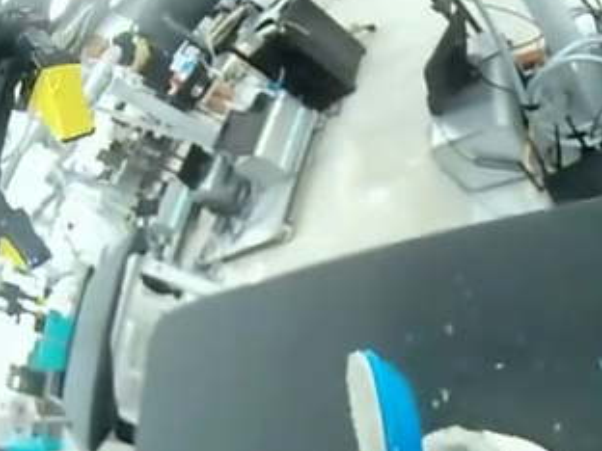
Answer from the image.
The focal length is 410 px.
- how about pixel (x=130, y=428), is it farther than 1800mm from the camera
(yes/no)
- no
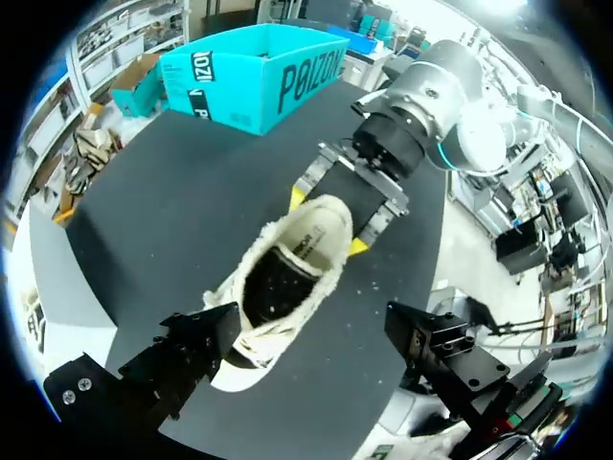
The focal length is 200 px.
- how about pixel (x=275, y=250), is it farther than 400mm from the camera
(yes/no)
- no
